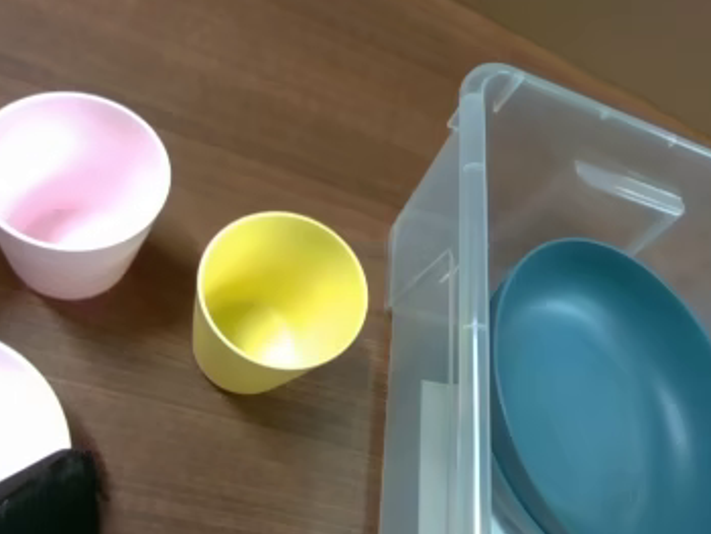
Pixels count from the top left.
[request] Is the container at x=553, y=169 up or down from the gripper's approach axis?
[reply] down
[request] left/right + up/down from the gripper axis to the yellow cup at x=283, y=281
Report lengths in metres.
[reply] left 0.071 metres, then down 0.096 metres
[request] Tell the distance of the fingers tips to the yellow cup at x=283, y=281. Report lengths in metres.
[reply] 0.264 metres
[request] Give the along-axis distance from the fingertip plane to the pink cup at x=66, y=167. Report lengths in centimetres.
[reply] 23.5 centimetres
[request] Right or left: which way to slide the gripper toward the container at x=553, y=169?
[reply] right
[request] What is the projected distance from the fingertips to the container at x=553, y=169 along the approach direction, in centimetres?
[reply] 30.6 centimetres
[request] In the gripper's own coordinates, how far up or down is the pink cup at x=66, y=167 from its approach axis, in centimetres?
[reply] down 3.2 centimetres
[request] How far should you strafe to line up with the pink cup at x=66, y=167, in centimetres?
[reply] left 17.2 centimetres
